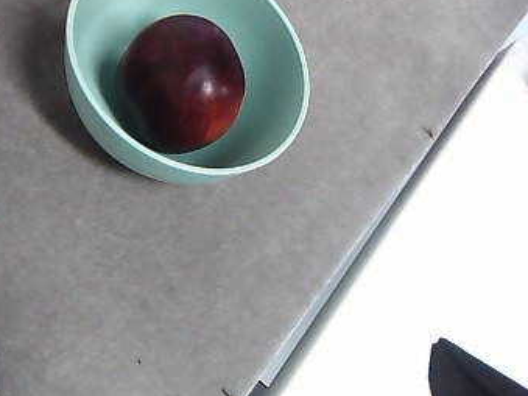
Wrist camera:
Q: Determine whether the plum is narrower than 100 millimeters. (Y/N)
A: Y.
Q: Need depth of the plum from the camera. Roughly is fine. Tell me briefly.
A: Depth: 318 millimeters.
